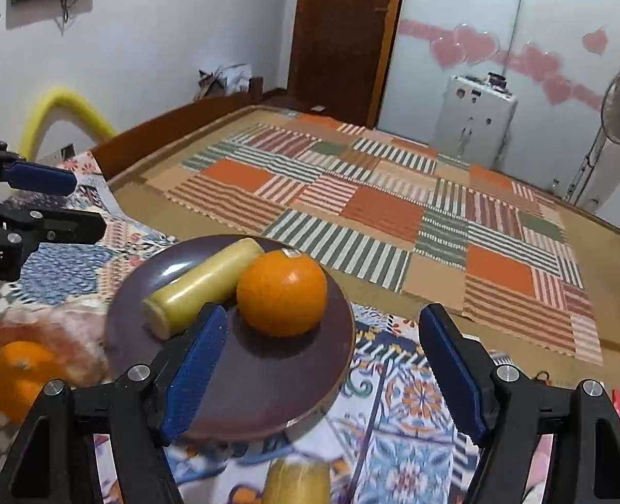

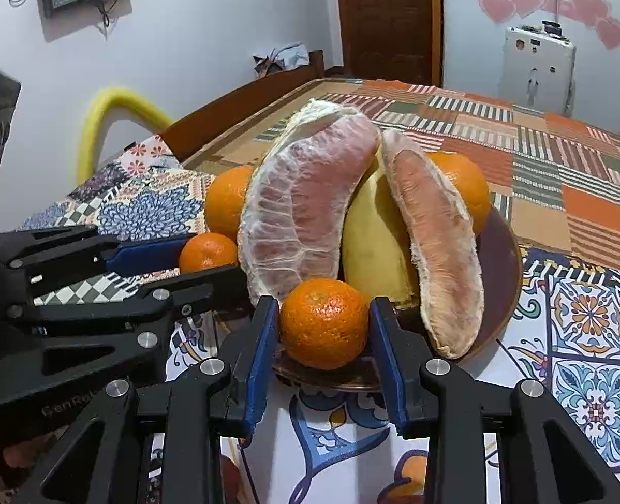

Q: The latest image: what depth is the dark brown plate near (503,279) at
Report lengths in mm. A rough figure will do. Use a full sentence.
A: The camera is separated from the dark brown plate near (503,279) by 156 mm.
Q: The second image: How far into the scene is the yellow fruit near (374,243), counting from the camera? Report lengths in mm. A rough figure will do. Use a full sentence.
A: From the lens, the yellow fruit near (374,243) is about 143 mm away.
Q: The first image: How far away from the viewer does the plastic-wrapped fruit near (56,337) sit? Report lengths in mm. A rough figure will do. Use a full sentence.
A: The distance from the camera to the plastic-wrapped fruit near (56,337) is 177 mm.
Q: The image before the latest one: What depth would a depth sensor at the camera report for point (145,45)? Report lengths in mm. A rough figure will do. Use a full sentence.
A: Point (145,45) lies at roughly 1191 mm from the camera.
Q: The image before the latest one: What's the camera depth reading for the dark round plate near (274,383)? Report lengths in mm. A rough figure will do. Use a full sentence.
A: Looking through the camera, the dark round plate near (274,383) is about 211 mm away.
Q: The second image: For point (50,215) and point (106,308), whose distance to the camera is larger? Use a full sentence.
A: Of point (50,215) and point (106,308), the more distant from the viewpoint is point (50,215).
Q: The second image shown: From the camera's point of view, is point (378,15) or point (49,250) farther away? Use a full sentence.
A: Out of point (49,250) and point (378,15), the one further from the camera is point (378,15).
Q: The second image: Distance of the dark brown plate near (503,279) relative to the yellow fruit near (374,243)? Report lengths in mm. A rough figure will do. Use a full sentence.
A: A string stretched from the yellow fruit near (374,243) to the dark brown plate near (503,279) would measure 83 mm.
